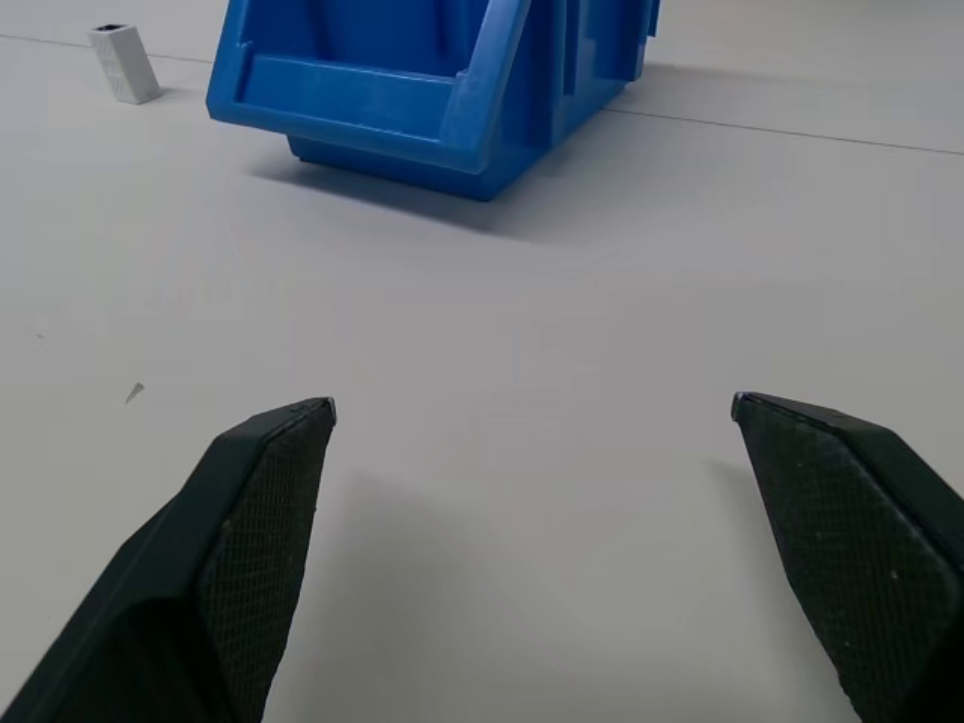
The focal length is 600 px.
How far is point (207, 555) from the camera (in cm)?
6.0
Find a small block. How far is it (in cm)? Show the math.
Pixel: (125, 62)
Edges: (103, 72), (147, 54)
Size in the image = √((147 - 103)² + (72 - 54)²) = 48 px
True size ≈ 2.4 cm
Distance = focal length × true size / size in the image = 600 × 2.4 / 48 = 30.0 cm
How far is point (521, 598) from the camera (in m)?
0.104
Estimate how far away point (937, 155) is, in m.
0.225
